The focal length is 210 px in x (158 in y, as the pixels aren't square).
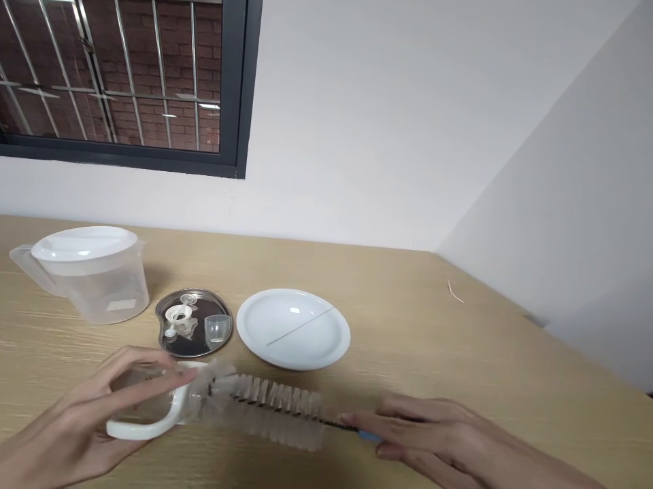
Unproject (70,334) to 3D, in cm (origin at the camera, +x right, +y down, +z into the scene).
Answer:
(-45.0, 21.8, 26.2)

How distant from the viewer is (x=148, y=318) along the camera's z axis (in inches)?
13.31

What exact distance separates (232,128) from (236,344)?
0.781m

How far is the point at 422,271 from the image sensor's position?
875 mm

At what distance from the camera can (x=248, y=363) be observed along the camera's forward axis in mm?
322

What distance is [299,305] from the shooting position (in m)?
0.415

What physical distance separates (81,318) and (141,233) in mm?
418

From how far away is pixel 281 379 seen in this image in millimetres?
319

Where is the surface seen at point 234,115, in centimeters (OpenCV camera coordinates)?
(-27.3, -52.3, 58.9)

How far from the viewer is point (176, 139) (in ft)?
4.041

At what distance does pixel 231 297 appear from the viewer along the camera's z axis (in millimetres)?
473

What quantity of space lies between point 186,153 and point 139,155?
15.8 cm

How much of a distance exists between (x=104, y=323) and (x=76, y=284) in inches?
4.73

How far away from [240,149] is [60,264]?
2.093 ft

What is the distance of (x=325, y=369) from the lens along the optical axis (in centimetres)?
36.9

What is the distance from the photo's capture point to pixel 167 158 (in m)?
0.595

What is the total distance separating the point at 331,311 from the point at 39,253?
1.635ft

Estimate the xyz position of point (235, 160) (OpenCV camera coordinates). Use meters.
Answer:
(-0.303, -0.385, 0.665)
